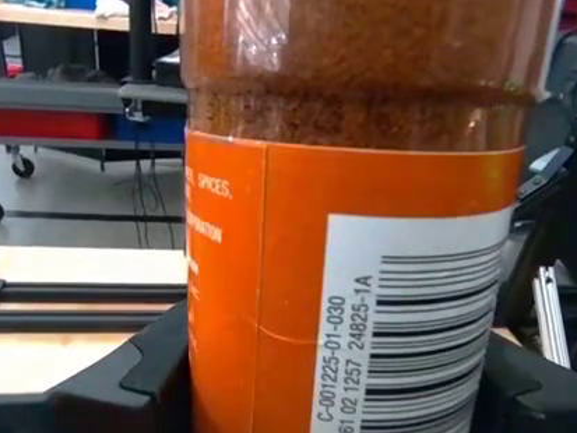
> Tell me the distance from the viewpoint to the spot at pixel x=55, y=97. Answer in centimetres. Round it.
Approximately 192 cm.
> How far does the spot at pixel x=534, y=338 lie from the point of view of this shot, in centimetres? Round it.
Estimated at 63 cm.
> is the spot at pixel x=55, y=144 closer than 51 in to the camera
no
